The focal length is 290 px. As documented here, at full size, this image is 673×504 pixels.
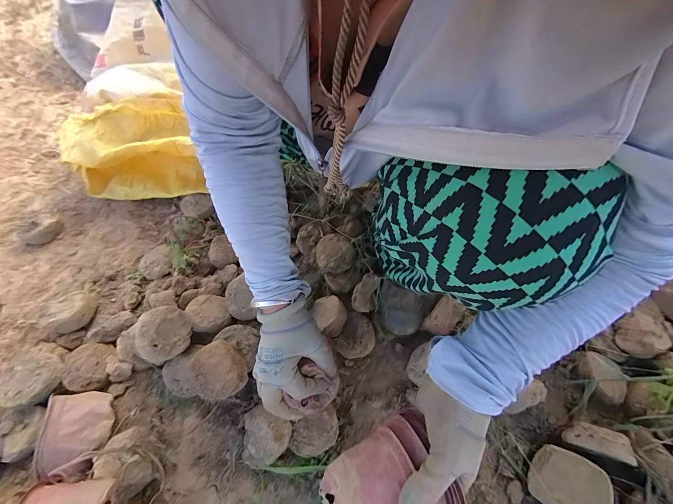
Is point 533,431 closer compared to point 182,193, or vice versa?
point 533,431

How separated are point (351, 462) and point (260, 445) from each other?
0.156 m

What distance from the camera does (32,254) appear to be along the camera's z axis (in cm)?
61.8

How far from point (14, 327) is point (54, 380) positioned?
0.203 metres

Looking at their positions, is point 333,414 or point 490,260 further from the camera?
point 333,414

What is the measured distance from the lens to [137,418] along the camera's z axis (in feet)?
1.393

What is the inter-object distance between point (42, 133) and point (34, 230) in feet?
1.592

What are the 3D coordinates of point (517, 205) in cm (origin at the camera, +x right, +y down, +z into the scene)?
(8.9, -2.3, 14.4)

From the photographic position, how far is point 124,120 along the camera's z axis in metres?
0.581

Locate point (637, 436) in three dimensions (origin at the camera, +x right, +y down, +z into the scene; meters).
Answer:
(0.378, 0.232, 0.366)

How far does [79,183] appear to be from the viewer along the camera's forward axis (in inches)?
30.24

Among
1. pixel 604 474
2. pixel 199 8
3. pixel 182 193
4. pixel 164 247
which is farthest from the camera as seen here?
pixel 182 193

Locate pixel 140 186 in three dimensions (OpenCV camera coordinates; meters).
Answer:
(-0.447, -0.149, 0.666)

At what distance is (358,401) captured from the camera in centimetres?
43.8

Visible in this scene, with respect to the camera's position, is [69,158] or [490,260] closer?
[490,260]

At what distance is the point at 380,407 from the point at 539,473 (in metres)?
0.206

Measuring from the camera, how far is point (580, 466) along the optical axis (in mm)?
347

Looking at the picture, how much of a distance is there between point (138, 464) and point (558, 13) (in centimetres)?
53.7

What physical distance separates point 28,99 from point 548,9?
1.530m

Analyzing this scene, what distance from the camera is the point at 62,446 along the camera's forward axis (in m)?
0.354

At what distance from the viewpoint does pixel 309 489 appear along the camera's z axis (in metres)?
0.385

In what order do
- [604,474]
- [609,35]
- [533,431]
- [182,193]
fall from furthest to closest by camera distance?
[182,193]
[533,431]
[604,474]
[609,35]

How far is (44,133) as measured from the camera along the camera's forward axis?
0.881 metres
